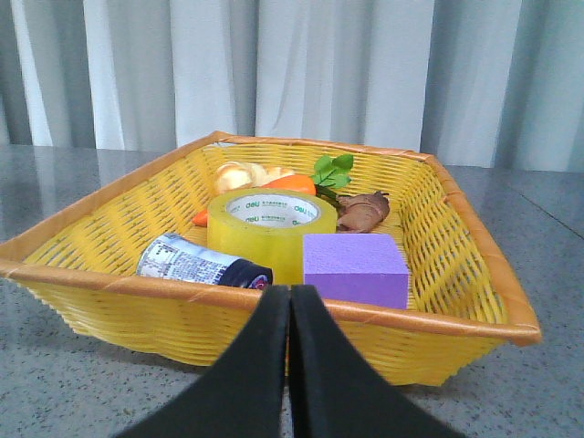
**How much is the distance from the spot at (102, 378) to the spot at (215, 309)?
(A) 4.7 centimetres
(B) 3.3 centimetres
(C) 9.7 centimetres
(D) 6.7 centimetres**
C

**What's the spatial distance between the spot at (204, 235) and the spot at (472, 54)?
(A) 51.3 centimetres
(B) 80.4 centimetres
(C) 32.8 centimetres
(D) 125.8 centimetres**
A

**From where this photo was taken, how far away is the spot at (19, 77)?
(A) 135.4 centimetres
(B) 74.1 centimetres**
B

